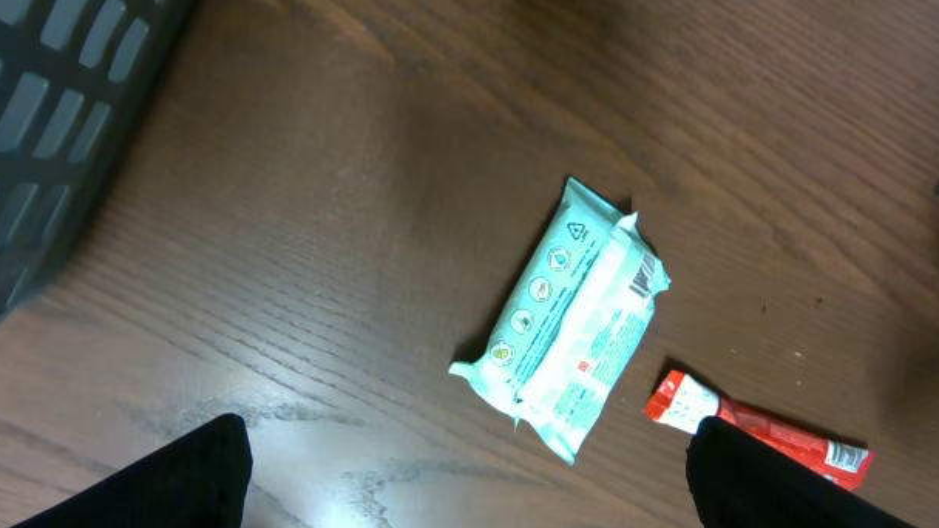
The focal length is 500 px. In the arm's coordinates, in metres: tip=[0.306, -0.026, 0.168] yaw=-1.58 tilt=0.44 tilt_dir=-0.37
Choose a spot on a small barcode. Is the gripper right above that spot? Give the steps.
Small barcode: at (844, 457)
Going straight down, the gripper lands at: (407, 314)
Offset right in the picture ≈ 0.265 m
Offset up in the picture ≈ -0.090 m
Picture right, in the arm's axes = (cos(yaw), sin(yaw)) = (cos(-1.58), sin(-1.58)) = (-0.009, -1.000)
Picture up, in the arm's axes = (-sin(yaw), cos(yaw)) = (1.000, -0.009)
Move = offset right * picture right + offset up * picture up = 0.265 * (-0.009, -1.000) + (-0.090) * (1.000, -0.009) = (-0.092, -0.264) m
Goal = tip + move = (0.306, -0.026) + (-0.092, -0.264) = (0.214, -0.290) m
Length of the move = sqrt((-0.092)^2 + (-0.264)^2) = 0.280 m
Lined up (within 0.02 m)? 0.280 >= 0.02, so no
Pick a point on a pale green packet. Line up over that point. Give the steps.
Pale green packet: at (545, 372)
Going straight down, the gripper lands at: (407, 314)
Offset right in the picture ≈ 0.069 m
Offset up in the picture ≈ -0.027 m
Picture right, in the arm's axes = (cos(yaw), sin(yaw)) = (cos(-1.58), sin(-1.58)) = (-0.009, -1.000)
Picture up, in the arm's axes = (-sin(yaw), cos(yaw)) = (1.000, -0.009)
Move = offset right * picture right + offset up * picture up = 0.069 * (-0.009, -1.000) + (-0.027) * (1.000, -0.009) = (-0.028, -0.069) m
Goal = tip + move = (0.306, -0.026) + (-0.028, -0.069) = (0.278, -0.095) m
Length of the move = sqrt((-0.028)^2 + (-0.069)^2) = 0.074 m
Lined up already (within 0.02 m)? 0.074 >= 0.02, so no
